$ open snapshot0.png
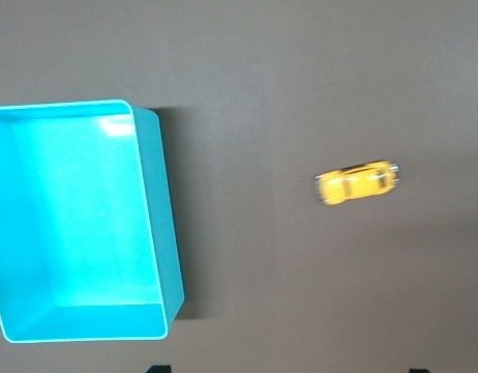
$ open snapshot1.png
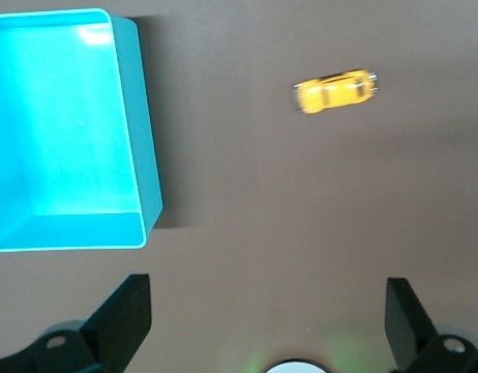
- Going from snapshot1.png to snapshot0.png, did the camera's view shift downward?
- No
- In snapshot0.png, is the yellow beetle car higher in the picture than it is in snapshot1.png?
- No
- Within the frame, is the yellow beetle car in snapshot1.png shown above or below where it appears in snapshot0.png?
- Above
